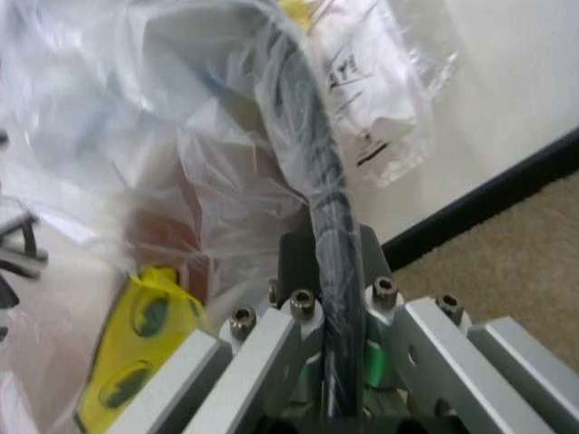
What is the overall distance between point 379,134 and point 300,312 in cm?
29.2

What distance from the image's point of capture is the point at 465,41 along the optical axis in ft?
1.087

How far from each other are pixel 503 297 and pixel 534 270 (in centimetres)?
4.4

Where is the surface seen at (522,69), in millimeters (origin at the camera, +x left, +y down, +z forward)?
(-270, -128, 339)

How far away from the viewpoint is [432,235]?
468 millimetres

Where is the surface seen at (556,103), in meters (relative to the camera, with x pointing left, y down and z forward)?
(-0.323, -0.102, 0.354)

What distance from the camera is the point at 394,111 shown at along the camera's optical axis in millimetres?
336

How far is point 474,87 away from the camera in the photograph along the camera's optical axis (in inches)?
13.97

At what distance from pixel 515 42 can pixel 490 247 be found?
206 mm

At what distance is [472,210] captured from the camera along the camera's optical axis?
43.6cm

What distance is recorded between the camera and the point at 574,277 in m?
0.340

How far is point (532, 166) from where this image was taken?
15.46 inches

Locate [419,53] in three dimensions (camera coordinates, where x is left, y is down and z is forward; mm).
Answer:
(-143, -135, 323)

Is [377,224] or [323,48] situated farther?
[377,224]

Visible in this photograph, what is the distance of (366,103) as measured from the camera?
1.114ft

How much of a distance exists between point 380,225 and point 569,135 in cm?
24.7

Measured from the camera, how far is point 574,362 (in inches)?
12.08

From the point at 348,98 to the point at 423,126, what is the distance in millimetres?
87

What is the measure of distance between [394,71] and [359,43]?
0.149ft

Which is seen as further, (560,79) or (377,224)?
(377,224)
